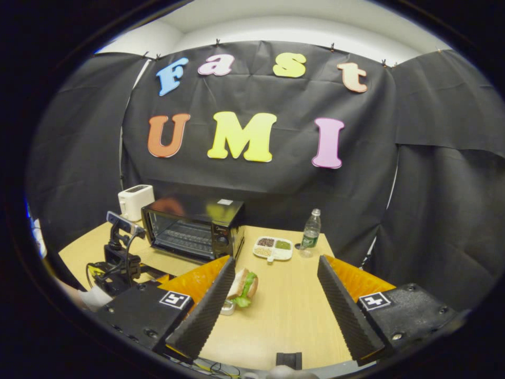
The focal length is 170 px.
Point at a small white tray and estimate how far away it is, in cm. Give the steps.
Position in the image: (266, 251)
Endpoints: (253, 247), (292, 253)
Apparent span = √((292 - 253)² + (253 - 247)²) = 39 px
Actual span ≈ 15.8 cm
Depth = focal length × actual span / apparent span = 170 × 15.8 / 39 = 68.9 cm
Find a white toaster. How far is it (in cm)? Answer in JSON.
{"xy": [135, 198], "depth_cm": 65.2}
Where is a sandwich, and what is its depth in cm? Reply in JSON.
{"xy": [245, 282], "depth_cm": 36.4}
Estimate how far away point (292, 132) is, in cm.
80.8
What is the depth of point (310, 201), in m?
0.874
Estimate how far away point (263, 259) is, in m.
0.587
